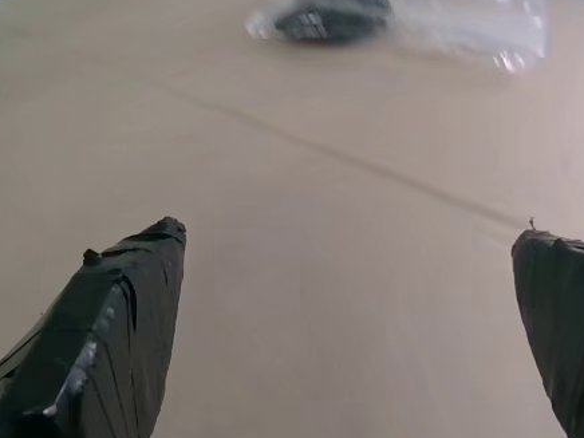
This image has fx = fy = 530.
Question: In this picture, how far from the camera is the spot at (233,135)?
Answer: about 334mm

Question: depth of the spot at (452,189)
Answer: about 288mm

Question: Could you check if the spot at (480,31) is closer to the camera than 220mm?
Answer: no

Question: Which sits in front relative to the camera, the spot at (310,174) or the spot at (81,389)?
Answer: the spot at (81,389)

